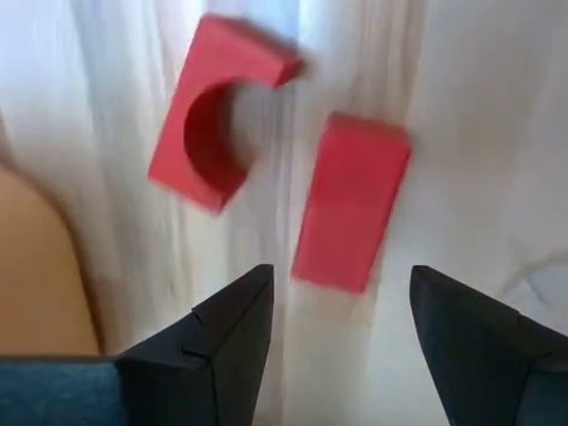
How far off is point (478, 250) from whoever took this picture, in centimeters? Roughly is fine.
Approx. 16 centimeters
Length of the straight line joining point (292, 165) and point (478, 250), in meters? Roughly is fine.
Approx. 0.09 meters
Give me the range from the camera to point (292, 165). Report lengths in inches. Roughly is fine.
Approx. 6 inches
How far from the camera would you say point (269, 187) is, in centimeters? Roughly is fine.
Approx. 17 centimeters
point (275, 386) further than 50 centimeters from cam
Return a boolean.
False
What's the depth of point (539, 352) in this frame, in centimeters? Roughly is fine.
Approx. 6 centimeters
